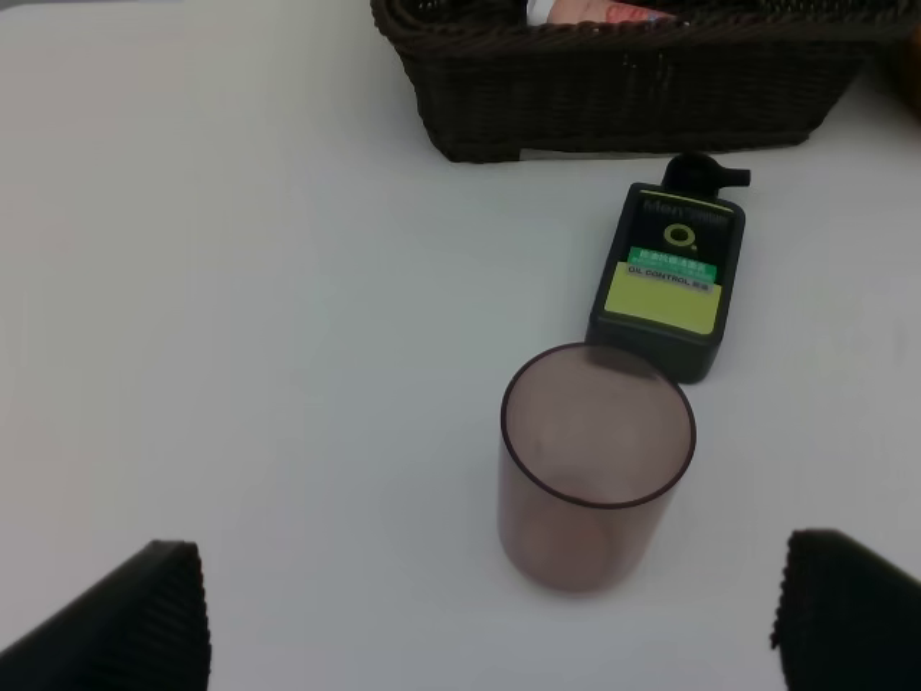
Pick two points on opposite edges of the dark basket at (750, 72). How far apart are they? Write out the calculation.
Actual size ~ 24.5 cm
Edges: (412, 81), (849, 81)
Size in pixels = 849 - 412 = 437 px
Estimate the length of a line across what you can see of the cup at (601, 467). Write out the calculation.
Actual size ~ 6.4 cm
Edges: (501, 465), (685, 470)
Size in pixels = sqrt((685 - 501)**2 + (470 - 465)**2) = 184 px
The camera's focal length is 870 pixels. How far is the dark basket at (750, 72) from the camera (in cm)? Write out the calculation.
Distance from the camera = focal length * actual size / size in pixels = 870 * 24.5 / 437 = 48.8 cm
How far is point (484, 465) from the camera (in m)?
0.415
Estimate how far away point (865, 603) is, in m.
0.099
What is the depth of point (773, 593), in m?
0.381
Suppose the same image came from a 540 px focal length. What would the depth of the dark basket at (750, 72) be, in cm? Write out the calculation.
Distance from the camera = focal length * actual size / size in pixels = 540 * 24.5 / 437 = 30.3 cm
